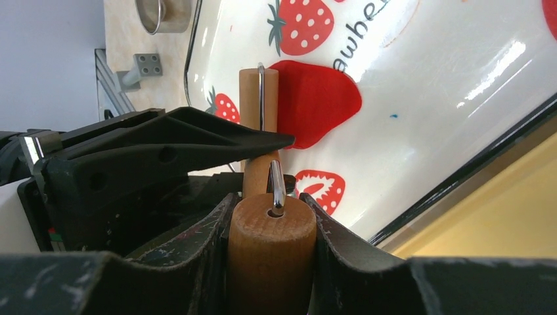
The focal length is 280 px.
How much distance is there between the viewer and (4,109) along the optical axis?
59.9 cm

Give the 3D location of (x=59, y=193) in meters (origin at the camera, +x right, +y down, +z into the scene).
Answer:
(-0.084, 0.013, 0.108)

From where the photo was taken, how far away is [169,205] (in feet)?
0.56

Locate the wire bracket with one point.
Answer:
[276,184]

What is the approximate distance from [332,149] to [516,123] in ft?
0.36

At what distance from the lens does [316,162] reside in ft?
0.76

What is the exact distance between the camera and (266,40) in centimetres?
23.7

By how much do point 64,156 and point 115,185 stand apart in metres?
0.02

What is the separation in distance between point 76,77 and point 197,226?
728 millimetres

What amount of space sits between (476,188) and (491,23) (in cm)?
8.2

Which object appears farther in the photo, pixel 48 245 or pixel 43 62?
pixel 43 62

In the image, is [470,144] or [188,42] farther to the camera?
[188,42]

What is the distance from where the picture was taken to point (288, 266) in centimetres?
9.0

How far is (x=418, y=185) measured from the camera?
0.576ft

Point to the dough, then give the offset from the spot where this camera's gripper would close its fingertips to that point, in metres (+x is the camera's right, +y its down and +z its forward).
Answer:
(318, 98), offset (0.034, -0.066, 0.064)

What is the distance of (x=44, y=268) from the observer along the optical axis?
3.3 centimetres

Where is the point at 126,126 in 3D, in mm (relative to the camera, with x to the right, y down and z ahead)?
(-86, -19, 159)

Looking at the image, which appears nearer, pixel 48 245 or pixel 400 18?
pixel 48 245

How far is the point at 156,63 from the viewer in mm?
399
